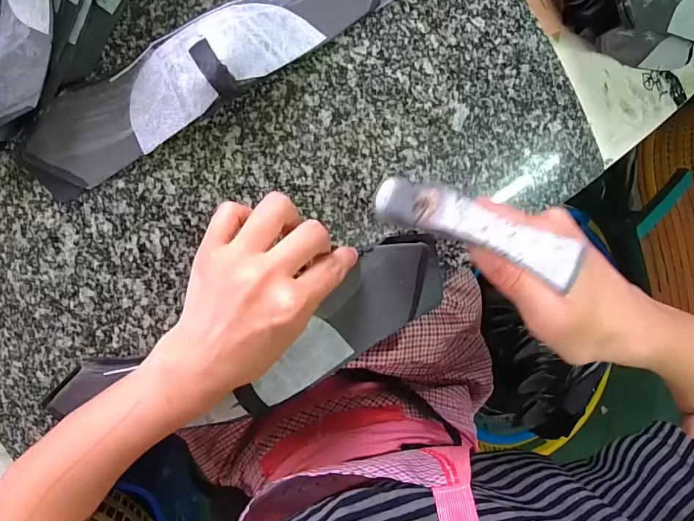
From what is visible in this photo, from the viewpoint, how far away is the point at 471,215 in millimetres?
202

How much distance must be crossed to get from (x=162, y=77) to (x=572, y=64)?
0.361 meters

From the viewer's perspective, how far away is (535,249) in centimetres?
18.1

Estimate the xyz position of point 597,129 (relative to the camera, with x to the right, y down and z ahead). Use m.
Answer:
(0.249, -0.114, 0.374)

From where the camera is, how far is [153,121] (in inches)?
10.92

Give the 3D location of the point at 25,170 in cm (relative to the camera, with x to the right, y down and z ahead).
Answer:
(-24.0, -6.8, 27.4)

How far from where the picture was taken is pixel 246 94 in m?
0.299

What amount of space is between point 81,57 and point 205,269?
0.191 m

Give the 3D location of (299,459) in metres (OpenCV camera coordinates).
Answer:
(-0.039, 0.206, 0.437)

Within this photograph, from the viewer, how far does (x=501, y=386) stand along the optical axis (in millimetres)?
847

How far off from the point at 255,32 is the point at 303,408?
375mm

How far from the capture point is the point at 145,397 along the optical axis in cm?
25.8

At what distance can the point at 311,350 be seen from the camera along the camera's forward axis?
0.319 meters

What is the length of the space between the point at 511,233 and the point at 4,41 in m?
0.338

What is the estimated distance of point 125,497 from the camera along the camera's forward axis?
2.220 ft

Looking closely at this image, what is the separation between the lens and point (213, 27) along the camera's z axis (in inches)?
10.29
